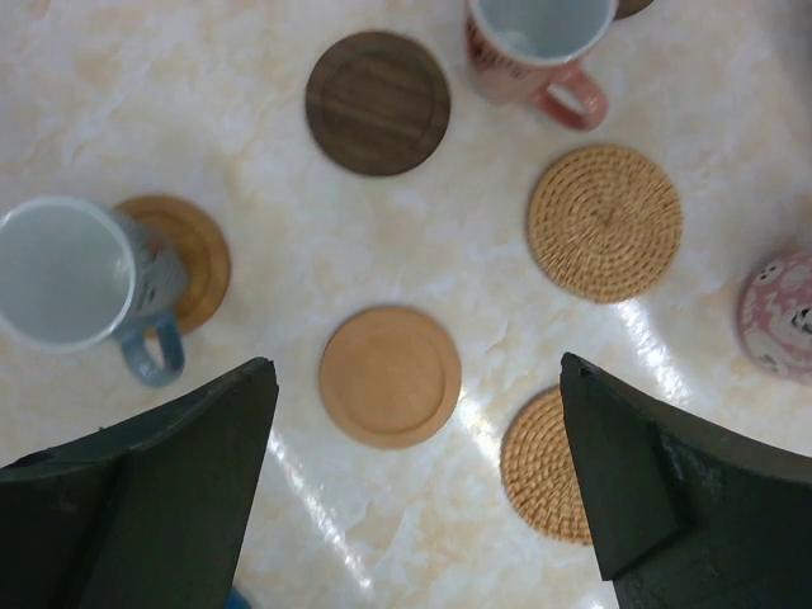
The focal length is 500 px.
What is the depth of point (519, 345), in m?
0.320
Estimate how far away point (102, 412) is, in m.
0.315
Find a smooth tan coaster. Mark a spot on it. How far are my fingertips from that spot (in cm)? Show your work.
Where the fingertips would meet: pixel (415, 369), depth ≈ 14.9 cm
Smooth tan coaster: pixel (390, 376), depth ≈ 31.3 cm
Ahead = object depth - fingertip depth = 31.3 - 14.9 = 16.4 cm
Right of the fingertips ≈ -1.5 cm
Down from the fingertips ≈ 2.6 cm
Distance = √(ahead² + right² + down²) = √(16.4² + (-1.5)² + 2.6²) = 16.7 cm
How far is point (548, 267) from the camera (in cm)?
31.3
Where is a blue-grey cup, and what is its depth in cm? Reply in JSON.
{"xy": [70, 272], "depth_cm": 27.5}
